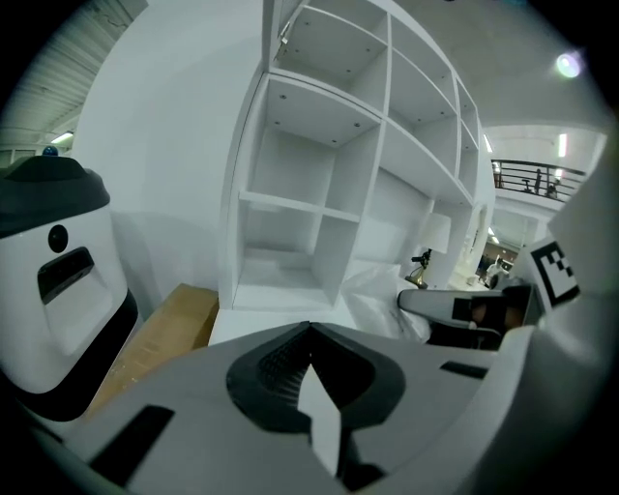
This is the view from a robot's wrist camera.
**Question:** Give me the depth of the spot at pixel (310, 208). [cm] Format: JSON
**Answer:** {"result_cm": 28.3}

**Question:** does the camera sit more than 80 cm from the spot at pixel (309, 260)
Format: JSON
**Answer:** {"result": false}

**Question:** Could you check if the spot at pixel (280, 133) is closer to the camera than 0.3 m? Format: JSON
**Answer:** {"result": false}

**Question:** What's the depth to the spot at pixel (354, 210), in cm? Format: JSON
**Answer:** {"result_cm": 34.8}

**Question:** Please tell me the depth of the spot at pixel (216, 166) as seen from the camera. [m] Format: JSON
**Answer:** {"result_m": 0.423}

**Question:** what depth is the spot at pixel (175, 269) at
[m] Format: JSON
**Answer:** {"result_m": 0.489}

